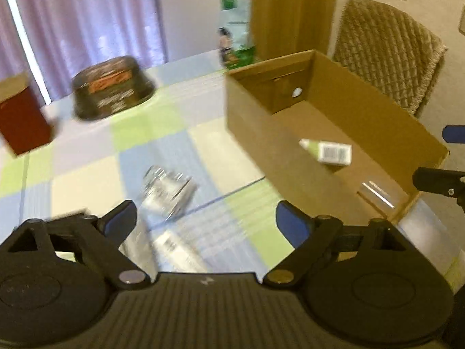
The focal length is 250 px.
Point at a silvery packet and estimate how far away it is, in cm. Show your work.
Location: (168, 193)
Edges: (143, 180), (187, 203)
Size in the image = sqrt((187 - 143)**2 + (203 - 180)**2) = 50 px
Actual size ~ 7.9 cm
Depth = focal length * actual size / size in the image = 250 * 7.9 / 50 = 39.5 cm
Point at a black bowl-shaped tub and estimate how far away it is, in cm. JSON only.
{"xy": [114, 89], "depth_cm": 52.2}
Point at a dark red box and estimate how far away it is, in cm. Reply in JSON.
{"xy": [19, 118], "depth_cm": 41.7}
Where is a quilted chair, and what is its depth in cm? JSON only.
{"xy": [385, 50], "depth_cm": 64.9}
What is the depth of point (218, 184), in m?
0.405
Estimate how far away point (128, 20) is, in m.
1.305
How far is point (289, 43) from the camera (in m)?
0.863
